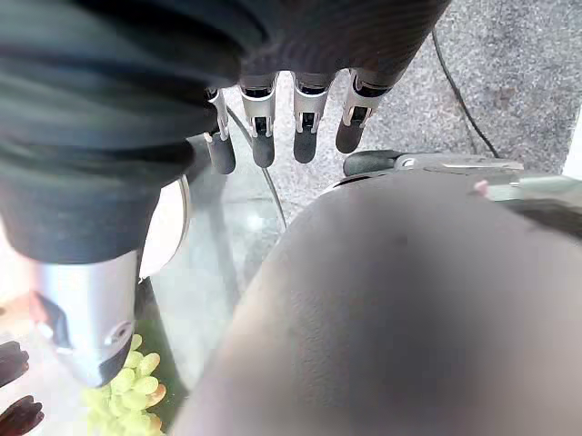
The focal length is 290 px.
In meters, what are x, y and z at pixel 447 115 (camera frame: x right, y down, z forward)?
(0.331, -0.227, 0.564)

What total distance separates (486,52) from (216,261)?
0.722 m

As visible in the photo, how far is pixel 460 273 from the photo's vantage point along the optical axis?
9.8cm

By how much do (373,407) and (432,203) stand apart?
0.335 feet

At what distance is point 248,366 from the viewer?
79mm

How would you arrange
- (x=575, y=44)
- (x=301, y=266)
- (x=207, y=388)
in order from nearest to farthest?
(x=207, y=388), (x=301, y=266), (x=575, y=44)

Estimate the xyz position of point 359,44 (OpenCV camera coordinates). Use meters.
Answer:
(0.019, -0.043, 0.067)

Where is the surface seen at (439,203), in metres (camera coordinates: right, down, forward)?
(0.076, -0.013, 0.136)

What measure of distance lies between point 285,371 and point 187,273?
76.6 centimetres

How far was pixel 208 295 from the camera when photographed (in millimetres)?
797

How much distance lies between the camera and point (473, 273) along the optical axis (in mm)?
97

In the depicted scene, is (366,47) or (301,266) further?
(301,266)

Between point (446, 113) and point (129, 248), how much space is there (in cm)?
66.1

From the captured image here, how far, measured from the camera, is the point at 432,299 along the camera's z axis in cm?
9.0

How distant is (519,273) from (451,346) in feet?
0.136

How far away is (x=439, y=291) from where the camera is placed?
0.093m

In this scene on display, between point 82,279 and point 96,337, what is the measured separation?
0.087 ft

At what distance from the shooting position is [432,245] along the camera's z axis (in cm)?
11.1

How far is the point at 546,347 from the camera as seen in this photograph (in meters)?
0.075

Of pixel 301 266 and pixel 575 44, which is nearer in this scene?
pixel 301 266

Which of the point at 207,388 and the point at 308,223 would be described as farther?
the point at 308,223

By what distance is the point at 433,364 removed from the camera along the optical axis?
0.073m

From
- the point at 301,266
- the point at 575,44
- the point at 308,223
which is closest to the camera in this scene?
the point at 301,266
